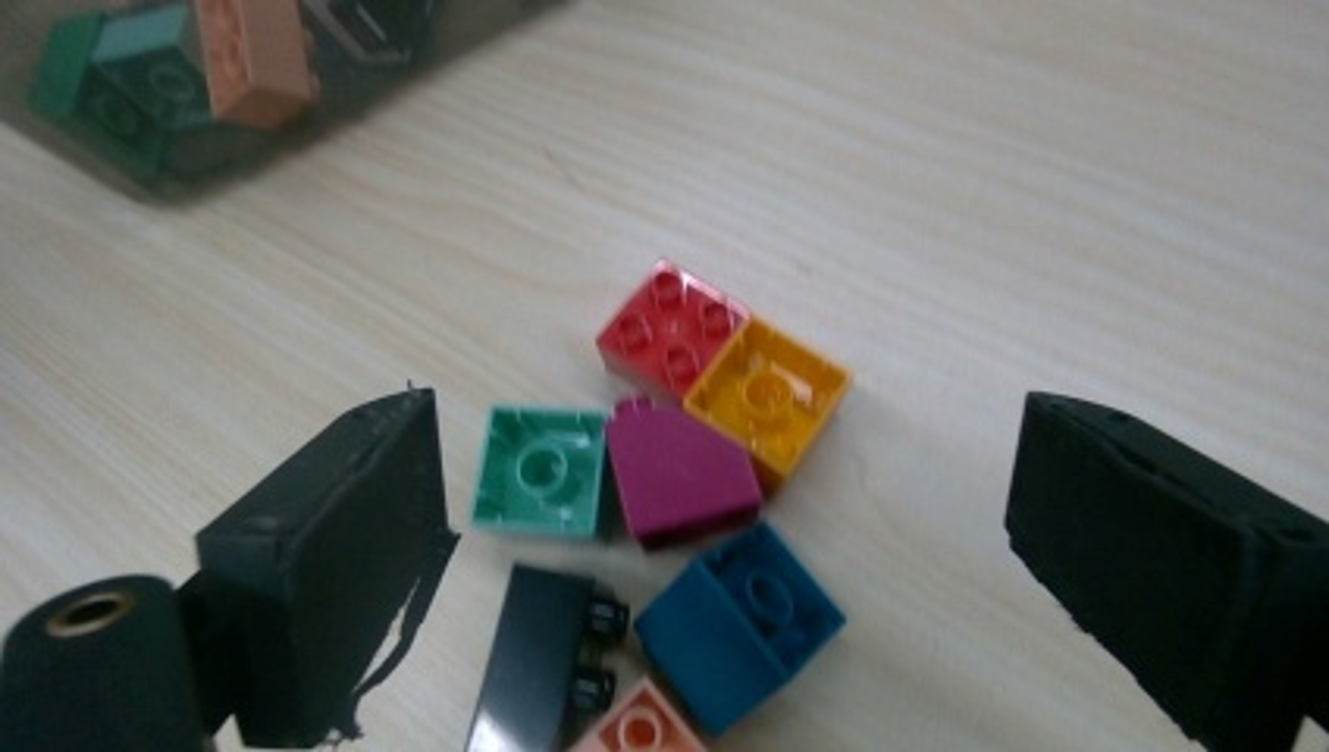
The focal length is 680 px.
Any idea how wide the red brick @ [672, 324] is (centimetres)? No need to be exact. Write numbers in words. three centimetres
camera to the red brick @ [672, 324] distance pls
Measure in centimetres. No need to be exact. Write numbers in words. nineteen centimetres
